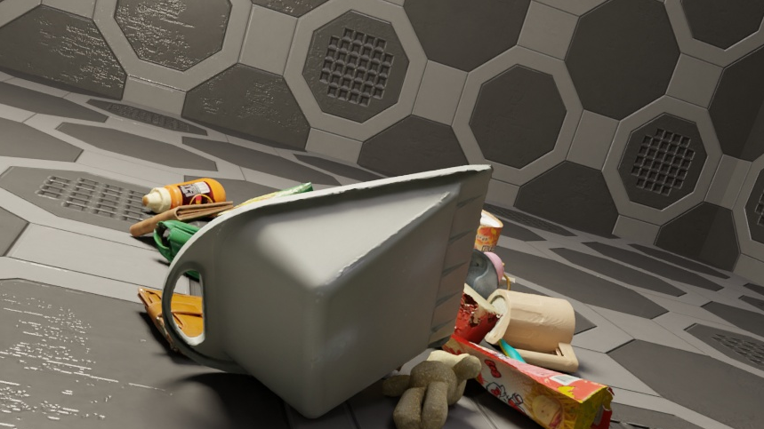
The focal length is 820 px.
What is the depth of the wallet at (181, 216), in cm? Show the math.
Edge pixels: (129, 230), (230, 201)
Real span ≈ 14.9 cm
Span in pixels = √((230 - 129)² + (230 - 201)²) = 105 px
Distance = focal length × real span / span in pixels = 820 × 14.9 / 105 = 116.4 cm
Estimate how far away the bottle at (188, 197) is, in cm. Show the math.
Edge pixels: (141, 203), (223, 188)
Real span ≈ 13.8 cm
Span in pixels = √((223 - 141)² + (203 - 188)²) = 83 px
Distance = focal length × real span / span in pixels = 820 × 13.8 / 83 = 136.3 cm
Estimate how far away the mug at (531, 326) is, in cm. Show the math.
Edge pixels: (486, 335), (574, 334)
Real span ≈ 12.3 cm
Span in pixels = √((574 - 486)² + (335 - 334)²) = 88 px
Distance = focal length × real span / span in pixels = 820 × 12.3 / 88 = 114.6 cm
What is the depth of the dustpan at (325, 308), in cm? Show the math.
Edge pixels: (162, 320), (470, 262)
Real span ≈ 28.1 cm
Span in pixels = √((470 - 162)² + (320 - 262)²) = 313 px
Distance = focal length × real span / span in pixels = 820 × 28.1 / 313 = 73.6 cm
